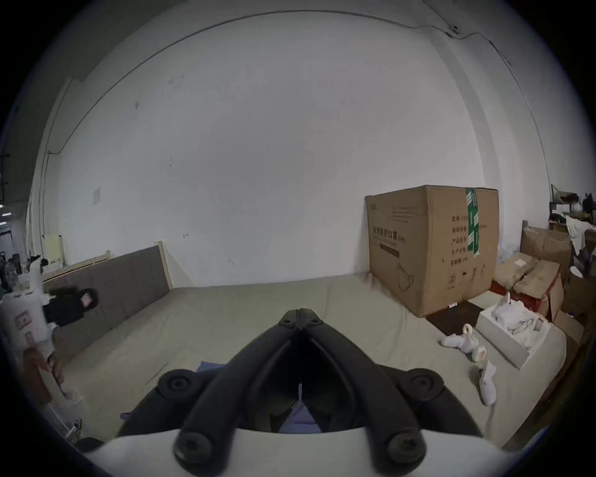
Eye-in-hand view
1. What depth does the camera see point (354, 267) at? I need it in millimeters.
1138 mm or so.
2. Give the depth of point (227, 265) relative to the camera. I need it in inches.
That's 45.0 in.
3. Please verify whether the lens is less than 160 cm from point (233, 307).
yes
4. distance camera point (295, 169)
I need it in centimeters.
Depth: 105.0 cm.
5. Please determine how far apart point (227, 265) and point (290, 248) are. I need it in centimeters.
Roughly 45.0 cm.
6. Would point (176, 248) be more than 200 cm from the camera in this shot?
no
